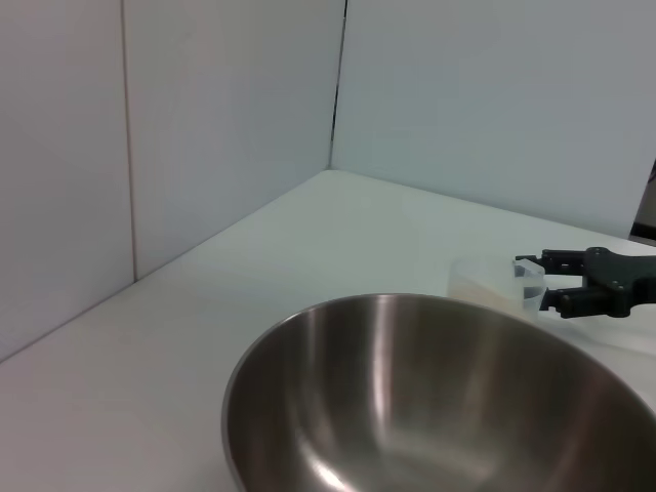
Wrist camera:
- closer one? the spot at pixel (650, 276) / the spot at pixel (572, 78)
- the spot at pixel (650, 276)
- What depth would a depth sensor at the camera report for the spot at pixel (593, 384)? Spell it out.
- fourteen inches
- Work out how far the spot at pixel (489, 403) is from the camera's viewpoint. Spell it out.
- fifteen inches
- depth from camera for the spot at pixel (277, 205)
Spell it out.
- twenty-nine inches
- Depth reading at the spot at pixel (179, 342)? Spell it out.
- nineteen inches
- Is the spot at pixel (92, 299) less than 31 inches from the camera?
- yes
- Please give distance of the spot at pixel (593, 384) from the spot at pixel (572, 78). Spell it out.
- eighteen inches
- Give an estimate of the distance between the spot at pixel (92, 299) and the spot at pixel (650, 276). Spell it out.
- eighteen inches
